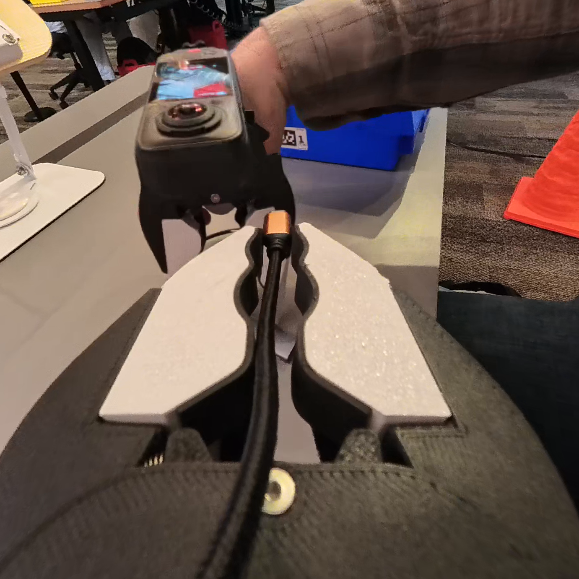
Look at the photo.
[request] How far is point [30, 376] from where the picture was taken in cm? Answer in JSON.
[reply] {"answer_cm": 27.1}
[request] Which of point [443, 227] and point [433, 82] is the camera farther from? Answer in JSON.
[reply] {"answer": "point [443, 227]"}
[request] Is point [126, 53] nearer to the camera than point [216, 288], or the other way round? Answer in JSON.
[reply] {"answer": "point [216, 288]"}
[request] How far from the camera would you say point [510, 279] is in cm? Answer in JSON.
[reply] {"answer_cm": 116.7}
